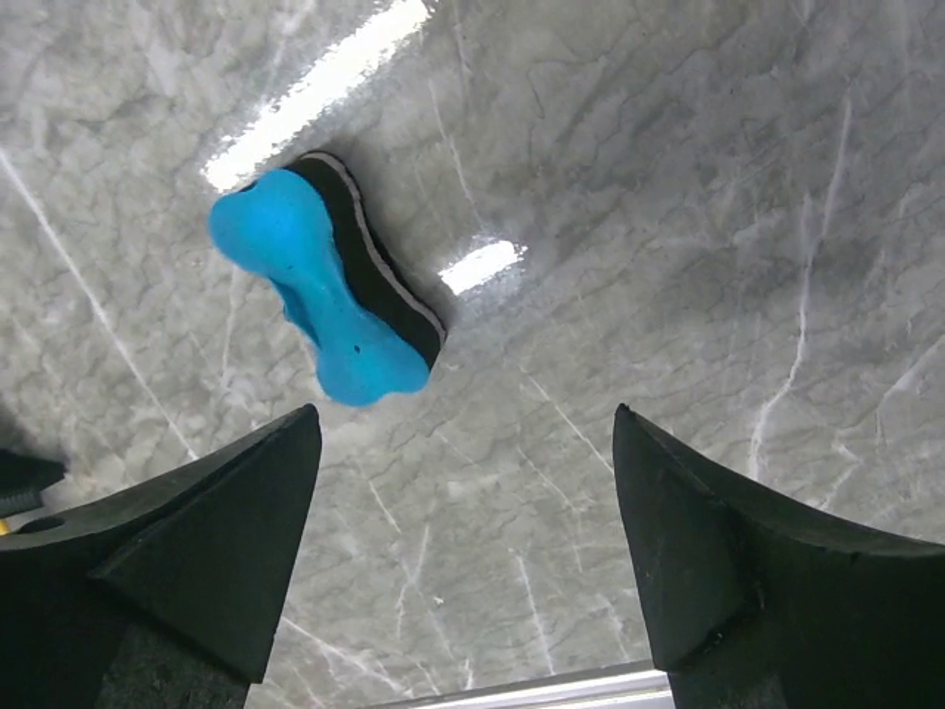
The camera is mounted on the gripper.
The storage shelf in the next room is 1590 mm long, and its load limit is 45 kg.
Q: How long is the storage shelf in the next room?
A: 1590 mm
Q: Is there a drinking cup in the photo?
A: No, there isn't.
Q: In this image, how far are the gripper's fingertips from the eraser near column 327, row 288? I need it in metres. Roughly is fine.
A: 0.05 m
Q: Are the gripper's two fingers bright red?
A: No, the gripper's fingers are black.
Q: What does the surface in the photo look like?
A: It is a shiny grey marble-patterned surface with pale veins.
